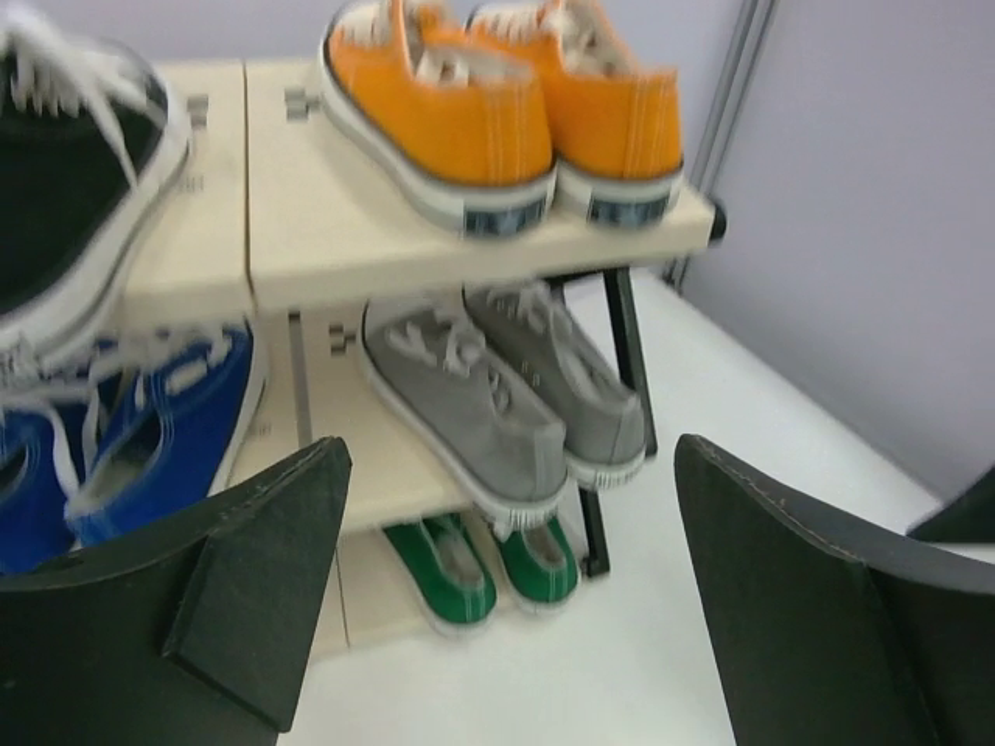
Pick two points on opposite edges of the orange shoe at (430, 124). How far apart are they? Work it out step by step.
True size ≈ 7.8 cm
Endpoints: (386, 167), (504, 54)
Size in pixels = √((504 − 386)² + (167 − 54)²) = 163 px
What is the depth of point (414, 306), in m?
0.482
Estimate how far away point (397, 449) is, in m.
0.445
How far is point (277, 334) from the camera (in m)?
0.525
